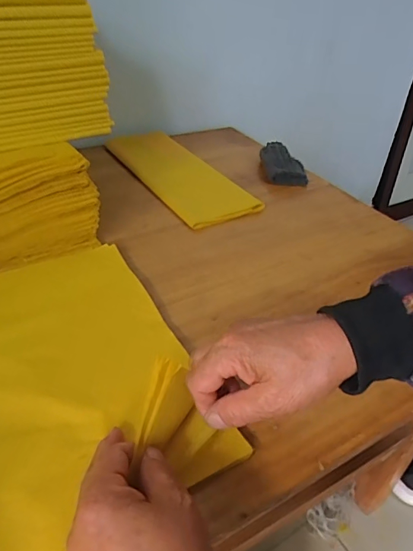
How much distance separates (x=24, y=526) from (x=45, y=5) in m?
0.445

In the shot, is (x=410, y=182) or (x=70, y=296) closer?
(x=70, y=296)

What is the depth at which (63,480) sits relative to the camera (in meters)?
0.287

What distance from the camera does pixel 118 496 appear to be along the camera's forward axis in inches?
8.89

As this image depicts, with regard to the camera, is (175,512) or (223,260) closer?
(175,512)

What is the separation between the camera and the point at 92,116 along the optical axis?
47.7cm

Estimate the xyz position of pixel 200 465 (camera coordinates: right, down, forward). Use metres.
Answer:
(-0.004, 0.134, 0.299)

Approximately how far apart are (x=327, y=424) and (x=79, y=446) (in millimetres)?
194

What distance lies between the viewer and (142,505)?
0.730 feet

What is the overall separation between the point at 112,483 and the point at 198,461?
0.082 meters

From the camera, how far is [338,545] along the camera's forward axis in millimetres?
684

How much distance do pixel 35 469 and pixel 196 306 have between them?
0.703ft

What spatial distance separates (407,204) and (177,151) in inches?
44.01

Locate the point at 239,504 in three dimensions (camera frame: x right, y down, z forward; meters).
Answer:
(0.023, 0.158, 0.291)

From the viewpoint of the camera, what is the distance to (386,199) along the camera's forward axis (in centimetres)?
140.5

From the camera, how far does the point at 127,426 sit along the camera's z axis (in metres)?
0.320

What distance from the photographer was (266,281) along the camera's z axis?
1.580 feet

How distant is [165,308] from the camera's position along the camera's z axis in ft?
1.452

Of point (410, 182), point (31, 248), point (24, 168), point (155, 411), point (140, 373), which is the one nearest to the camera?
point (155, 411)

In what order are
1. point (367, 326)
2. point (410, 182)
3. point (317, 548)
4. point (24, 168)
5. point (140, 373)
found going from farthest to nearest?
point (410, 182) > point (317, 548) > point (24, 168) > point (140, 373) > point (367, 326)

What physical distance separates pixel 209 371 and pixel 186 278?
210 millimetres

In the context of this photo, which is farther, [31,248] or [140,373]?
[31,248]

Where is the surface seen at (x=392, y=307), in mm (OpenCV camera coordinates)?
(119, 20, 269)
